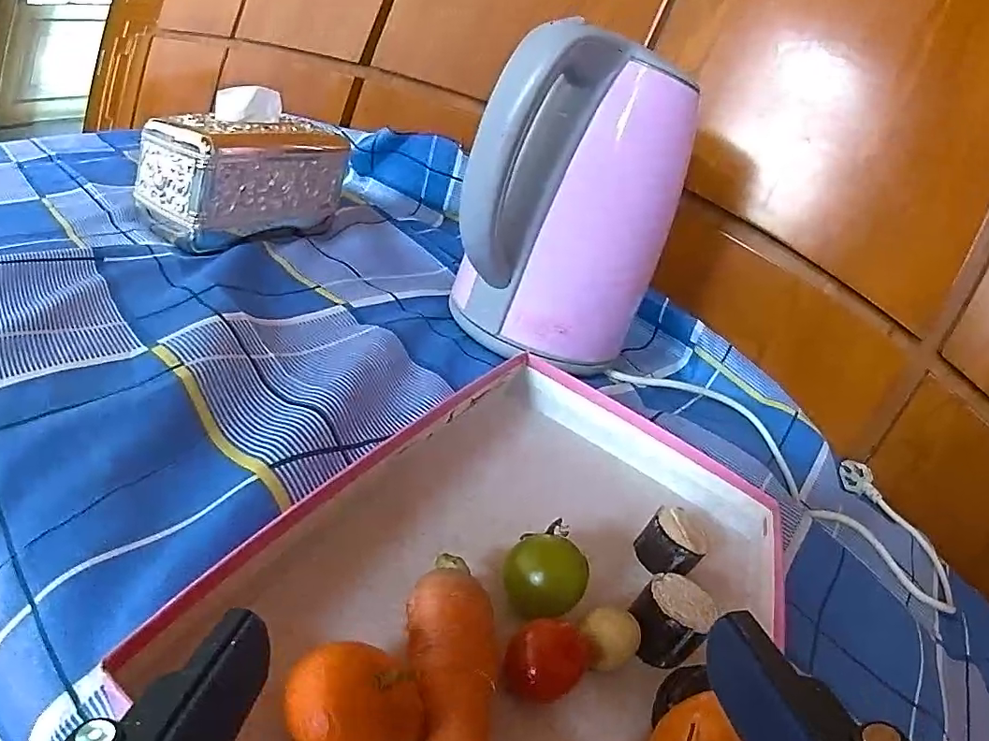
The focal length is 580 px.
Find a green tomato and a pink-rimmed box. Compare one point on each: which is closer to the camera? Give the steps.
Green tomato: at (545, 573), depth ≈ 21.3 cm
Pink-rimmed box: at (530, 445), depth ≈ 33.0 cm
Compare the depths: 21.3 < 33.0
Closer to the camera: green tomato
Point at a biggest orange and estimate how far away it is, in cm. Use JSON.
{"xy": [353, 707], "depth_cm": 13.2}
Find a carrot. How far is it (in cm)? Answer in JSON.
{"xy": [452, 618], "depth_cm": 17.7}
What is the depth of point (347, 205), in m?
0.57
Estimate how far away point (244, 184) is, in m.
0.40
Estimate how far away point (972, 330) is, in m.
0.40
